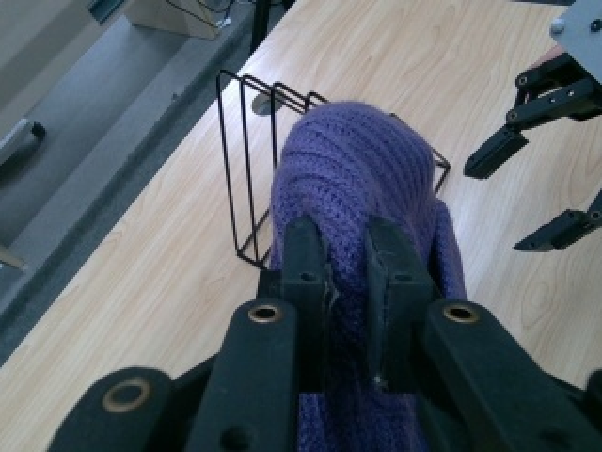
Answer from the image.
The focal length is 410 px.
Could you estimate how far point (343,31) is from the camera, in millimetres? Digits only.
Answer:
575
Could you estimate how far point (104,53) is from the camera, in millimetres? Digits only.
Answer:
1794
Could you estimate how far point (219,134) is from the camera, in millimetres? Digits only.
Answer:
546
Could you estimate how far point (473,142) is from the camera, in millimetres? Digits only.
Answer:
434
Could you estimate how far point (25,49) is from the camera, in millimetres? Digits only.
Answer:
1143
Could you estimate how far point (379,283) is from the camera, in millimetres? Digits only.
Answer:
83
